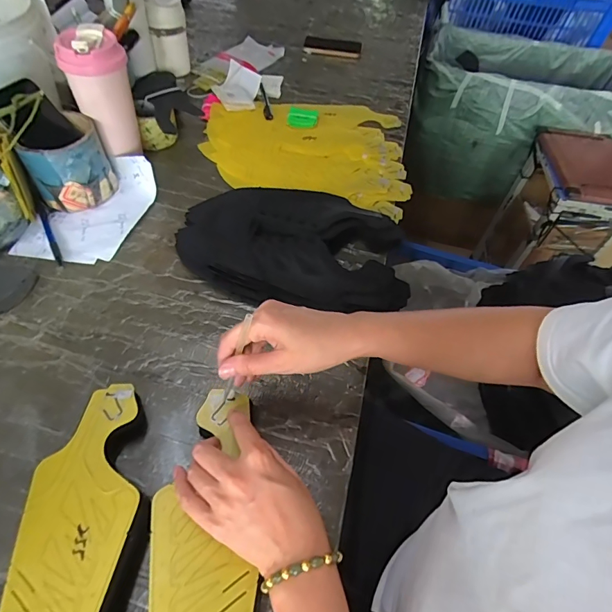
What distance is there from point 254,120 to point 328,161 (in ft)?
0.578

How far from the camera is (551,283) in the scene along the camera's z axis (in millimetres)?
703

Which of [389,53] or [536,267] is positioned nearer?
[536,267]

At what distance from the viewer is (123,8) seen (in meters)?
0.591

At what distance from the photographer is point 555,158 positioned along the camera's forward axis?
3.851 feet

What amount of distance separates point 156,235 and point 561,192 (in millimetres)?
1065

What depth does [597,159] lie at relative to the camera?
119.2 cm

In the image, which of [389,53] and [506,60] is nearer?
[389,53]

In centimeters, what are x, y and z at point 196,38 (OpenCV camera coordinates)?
(-27.6, -67.2, 98.9)

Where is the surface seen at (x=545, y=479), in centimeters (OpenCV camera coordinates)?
(13.5, 9.8, 23.4)

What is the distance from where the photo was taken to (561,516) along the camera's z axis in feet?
0.703

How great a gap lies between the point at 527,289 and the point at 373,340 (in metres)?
0.476

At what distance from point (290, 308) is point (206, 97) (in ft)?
2.061

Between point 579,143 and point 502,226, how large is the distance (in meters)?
0.322

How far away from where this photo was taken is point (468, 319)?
0.399 metres

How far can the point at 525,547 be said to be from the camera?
0.733ft

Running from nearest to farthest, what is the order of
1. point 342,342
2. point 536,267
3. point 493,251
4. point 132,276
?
point 342,342
point 132,276
point 536,267
point 493,251

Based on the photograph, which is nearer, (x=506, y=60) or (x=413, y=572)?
(x=413, y=572)

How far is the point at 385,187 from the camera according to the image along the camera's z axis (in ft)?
2.234

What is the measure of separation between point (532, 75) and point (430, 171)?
0.563m

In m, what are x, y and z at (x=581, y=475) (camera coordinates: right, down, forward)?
(0.144, 0.088, 0.217)

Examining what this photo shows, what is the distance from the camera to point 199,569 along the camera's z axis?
0.316 metres

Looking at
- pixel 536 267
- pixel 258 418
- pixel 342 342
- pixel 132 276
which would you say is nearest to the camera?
pixel 342 342
